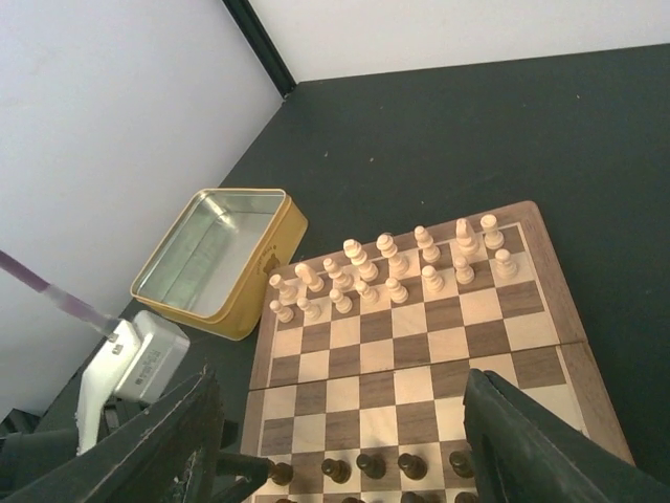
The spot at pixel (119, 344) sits 9 inches from the camera.
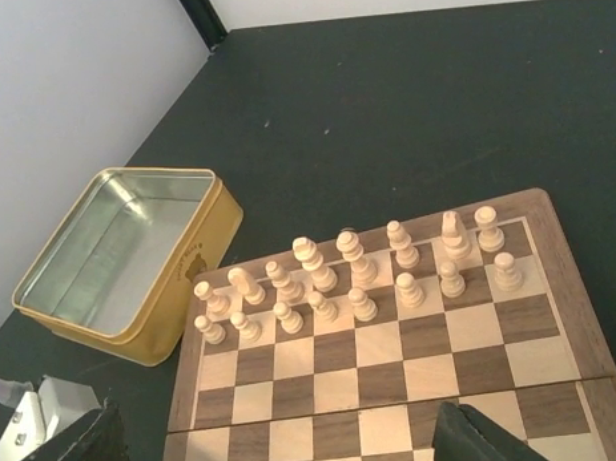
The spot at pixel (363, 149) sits 20 inches from the camera.
